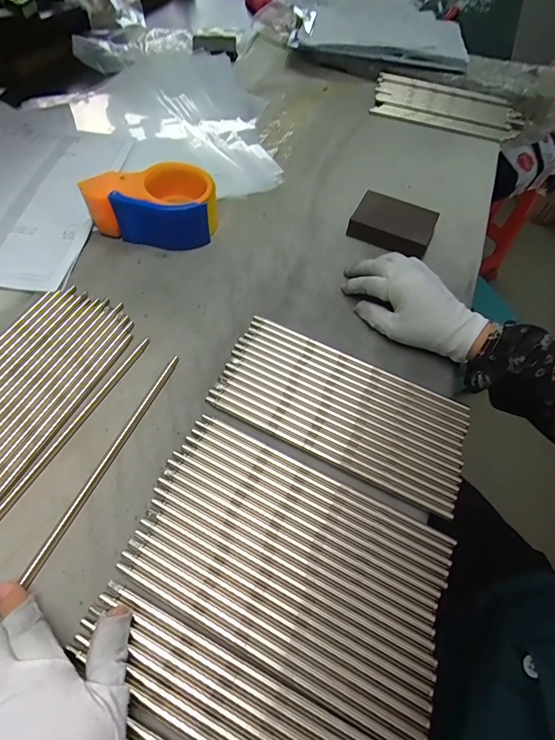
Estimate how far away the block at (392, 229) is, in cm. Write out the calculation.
Opposite edges: (353, 213), (431, 239)
True size ≈ 10.3 cm
Size in the image = √((431 - 353)² + (239 - 213)²) = 82 px
Focal length ≈ 370 px
Distance = focal length × true size / size in the image = 370 × 10.3 / 82 = 46.5 cm
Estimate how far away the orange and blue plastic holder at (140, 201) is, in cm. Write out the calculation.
Opposite edges: (87, 207), (216, 200)
True size ≈ 14.9 cm
Size in the image = √((216 - 87)² + (207 - 200)²) = 129 px
Distance = focal length × true size / size in the image = 370 × 14.9 / 129 = 42.7 cm
